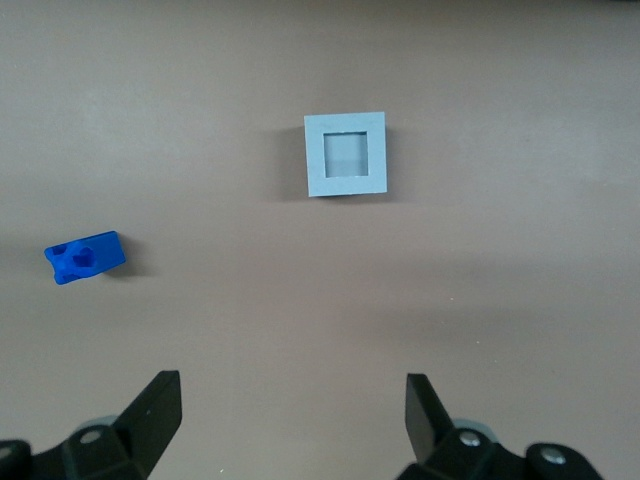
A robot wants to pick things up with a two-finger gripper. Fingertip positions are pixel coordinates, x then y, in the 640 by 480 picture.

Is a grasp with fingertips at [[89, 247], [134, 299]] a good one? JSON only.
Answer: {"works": false, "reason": "finger_hits_object"}

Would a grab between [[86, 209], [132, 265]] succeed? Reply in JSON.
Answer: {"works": false, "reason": "misses"}

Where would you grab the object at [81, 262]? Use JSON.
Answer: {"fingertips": [[49, 244], [107, 273]]}

